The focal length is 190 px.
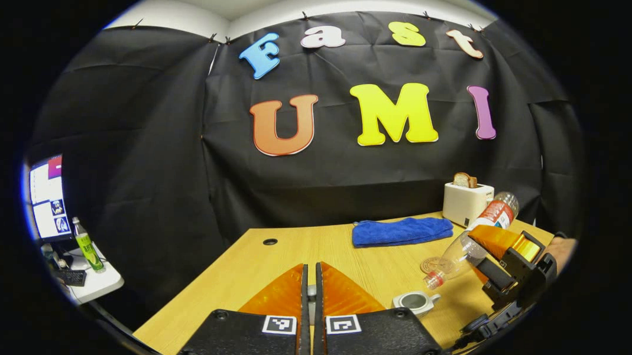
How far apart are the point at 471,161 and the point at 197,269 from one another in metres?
1.318

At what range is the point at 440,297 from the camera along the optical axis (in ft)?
0.757

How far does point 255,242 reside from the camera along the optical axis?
61.3 cm

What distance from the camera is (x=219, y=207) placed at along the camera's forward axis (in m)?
0.764

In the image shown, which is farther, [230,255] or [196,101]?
[196,101]

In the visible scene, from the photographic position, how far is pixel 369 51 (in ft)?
2.194

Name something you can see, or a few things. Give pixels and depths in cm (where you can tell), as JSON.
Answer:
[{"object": "white toaster", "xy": [466, 203], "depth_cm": 48.7}, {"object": "teapot", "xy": [414, 302]}, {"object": "green bottle", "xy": [85, 251]}, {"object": "coaster", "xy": [430, 264], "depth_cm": 36.2}, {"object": "folded blue cloth", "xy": [401, 232], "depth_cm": 53.7}]

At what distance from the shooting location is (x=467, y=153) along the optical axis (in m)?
0.622

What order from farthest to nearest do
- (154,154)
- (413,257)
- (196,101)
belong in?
(196,101) > (154,154) > (413,257)

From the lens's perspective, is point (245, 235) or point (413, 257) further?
point (245, 235)

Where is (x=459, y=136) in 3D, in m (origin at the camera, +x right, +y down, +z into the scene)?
(0.611, -0.209, 0.619)

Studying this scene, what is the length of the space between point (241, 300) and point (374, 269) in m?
0.319

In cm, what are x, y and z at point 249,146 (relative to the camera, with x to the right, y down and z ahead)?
(-28.0, -14.9, 75.2)

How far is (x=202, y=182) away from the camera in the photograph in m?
0.720

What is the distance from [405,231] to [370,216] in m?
0.192

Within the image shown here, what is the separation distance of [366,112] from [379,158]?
21.2 cm

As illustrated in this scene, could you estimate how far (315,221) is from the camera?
748mm

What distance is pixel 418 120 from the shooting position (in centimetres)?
65.0
